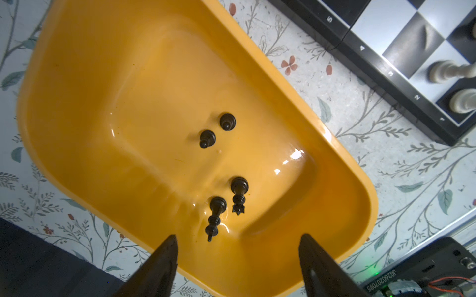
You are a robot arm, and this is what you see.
### Would it be wrong to say the part of the yellow tray seen at column 103, row 77 is in the right half of the picture? Format: JSON
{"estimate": "yes"}

### Suppose two copies of the yellow tray seen at column 103, row 77 slid sideways at the same speed in opposite directions. Which way, left or right, is the one that exits the photo first going? Format: JSON
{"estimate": "left"}

